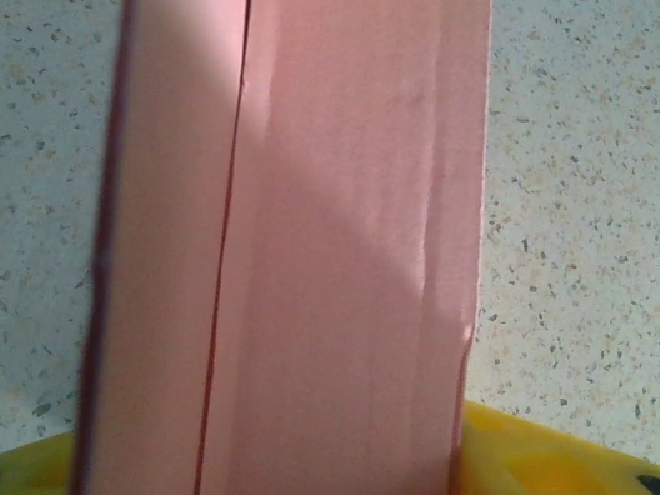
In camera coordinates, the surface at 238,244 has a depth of 6.6 cm.
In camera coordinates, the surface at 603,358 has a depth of 21.0 cm.
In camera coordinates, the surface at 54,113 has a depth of 15.3 cm.
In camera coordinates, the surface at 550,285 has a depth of 20.6 cm.
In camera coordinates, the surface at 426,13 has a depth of 7.4 cm.
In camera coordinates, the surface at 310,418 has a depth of 6.8 cm.
